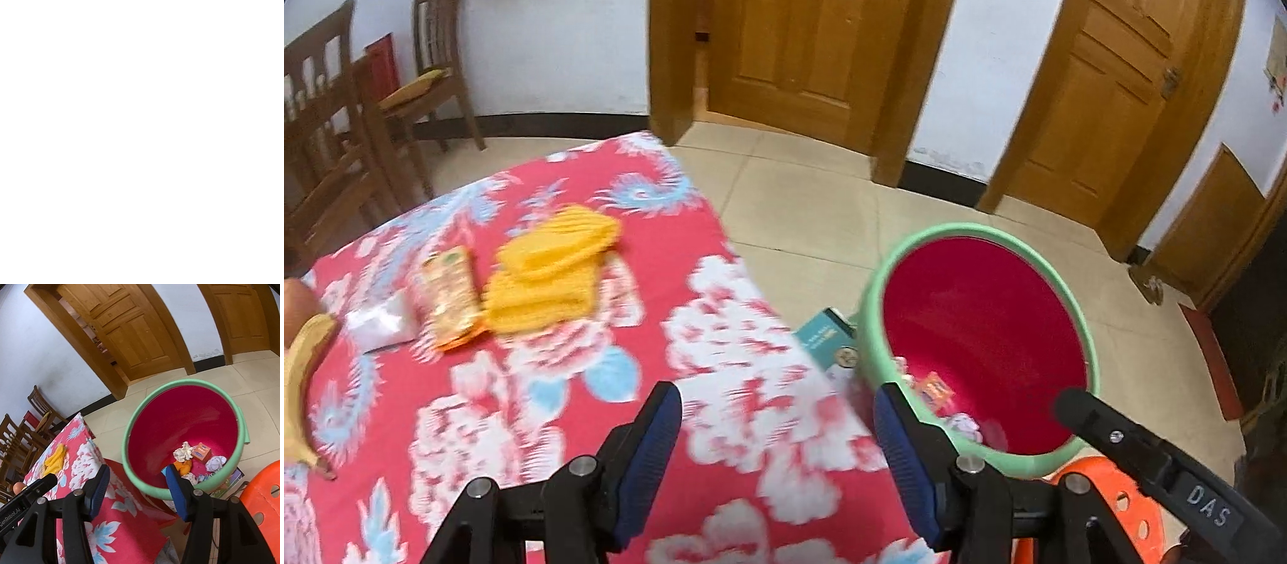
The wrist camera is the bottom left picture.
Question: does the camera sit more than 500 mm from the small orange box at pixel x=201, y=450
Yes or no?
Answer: no

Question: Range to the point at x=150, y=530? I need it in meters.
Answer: about 0.168 m

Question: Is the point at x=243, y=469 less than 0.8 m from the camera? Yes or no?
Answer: yes

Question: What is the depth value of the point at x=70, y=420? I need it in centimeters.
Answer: about 200.5 cm

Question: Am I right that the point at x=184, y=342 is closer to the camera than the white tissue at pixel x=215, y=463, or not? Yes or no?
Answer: no

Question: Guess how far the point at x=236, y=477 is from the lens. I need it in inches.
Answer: about 12.1 in

